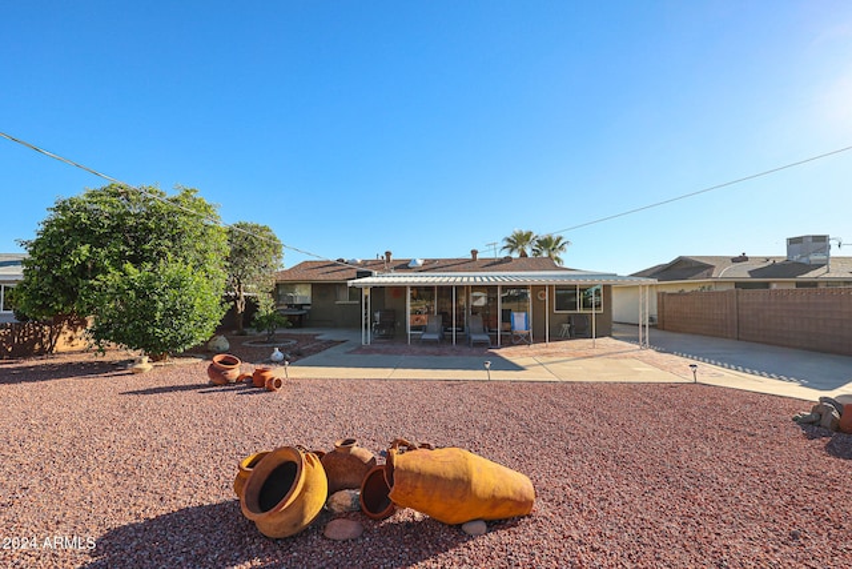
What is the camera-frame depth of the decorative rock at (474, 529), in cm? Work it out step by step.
Edges: (462, 530), (487, 525)
Physical span across the line of sight ≈ 18.0 cm
Span in the image = √((487 − 462)² + (530 − 525)²) = 25 px
Focal length ≈ 360 px
Depth = focal length × physical span ÷ span in the image = 360 × 18.0 ÷ 25 = 259.2 cm
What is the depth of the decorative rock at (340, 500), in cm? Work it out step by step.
Edges: (325, 504), (360, 504)
Physical span across the line of sight ≈ 26.6 cm
Span in the image = 360 − 325 = 35 px
Depth = focal length × physical span ÷ span in the image = 360 × 26.6 ÷ 35 = 273.6 cm
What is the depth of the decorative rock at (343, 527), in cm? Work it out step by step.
Edges: (323, 529), (363, 529)
Physical span across the line of sight ≈ 27.7 cm
Span in the image = 363 − 323 = 40 px
Depth = focal length × physical span ÷ span in the image = 360 × 27.7 ÷ 40 = 249.3 cm
